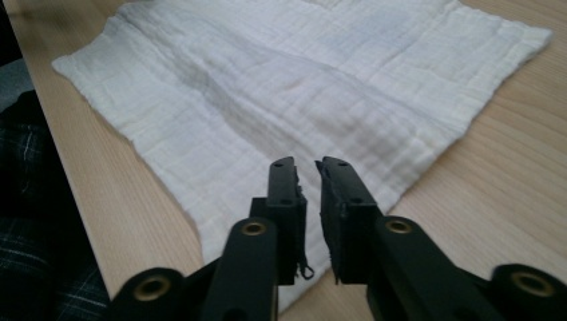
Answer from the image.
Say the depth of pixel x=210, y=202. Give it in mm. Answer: Roughly 163 millimeters.
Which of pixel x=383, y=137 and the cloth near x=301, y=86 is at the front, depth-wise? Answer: Pixel x=383, y=137.
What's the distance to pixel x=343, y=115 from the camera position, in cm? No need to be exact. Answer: Roughly 19 centimeters.
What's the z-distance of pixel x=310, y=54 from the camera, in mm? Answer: Roughly 222 millimeters.
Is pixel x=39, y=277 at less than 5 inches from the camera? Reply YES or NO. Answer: NO.
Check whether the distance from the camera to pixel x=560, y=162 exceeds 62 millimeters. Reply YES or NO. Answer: YES.
